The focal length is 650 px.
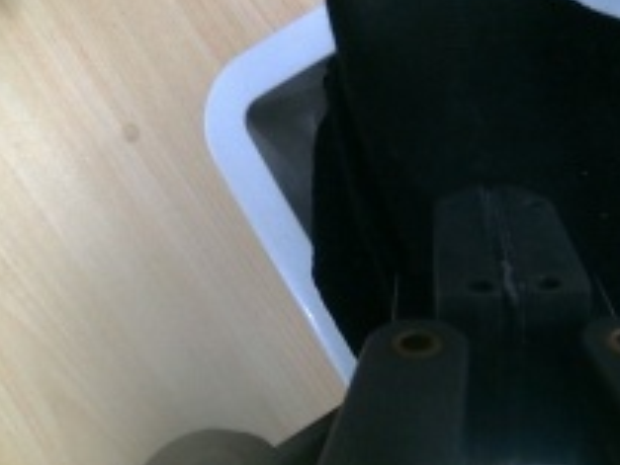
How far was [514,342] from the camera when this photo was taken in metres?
0.074

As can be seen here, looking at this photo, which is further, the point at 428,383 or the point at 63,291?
the point at 63,291

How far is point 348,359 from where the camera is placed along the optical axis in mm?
121

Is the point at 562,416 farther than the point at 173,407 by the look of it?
No

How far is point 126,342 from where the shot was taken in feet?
0.796

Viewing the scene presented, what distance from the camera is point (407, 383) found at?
63mm

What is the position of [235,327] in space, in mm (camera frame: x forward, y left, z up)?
(232, 24, -32)

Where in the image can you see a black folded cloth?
[493, 84]

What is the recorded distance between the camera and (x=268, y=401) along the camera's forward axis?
23.4 centimetres

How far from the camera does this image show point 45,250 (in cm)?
24.3

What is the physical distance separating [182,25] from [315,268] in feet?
0.416

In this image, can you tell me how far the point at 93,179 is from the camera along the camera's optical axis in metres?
0.234

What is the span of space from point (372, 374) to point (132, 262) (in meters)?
0.183

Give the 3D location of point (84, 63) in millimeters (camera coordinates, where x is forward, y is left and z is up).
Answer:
(227, 73, 56)

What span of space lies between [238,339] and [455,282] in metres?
0.164

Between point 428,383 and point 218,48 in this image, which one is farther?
point 218,48

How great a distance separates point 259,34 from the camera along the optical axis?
21.1cm

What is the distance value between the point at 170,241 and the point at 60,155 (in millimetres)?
47
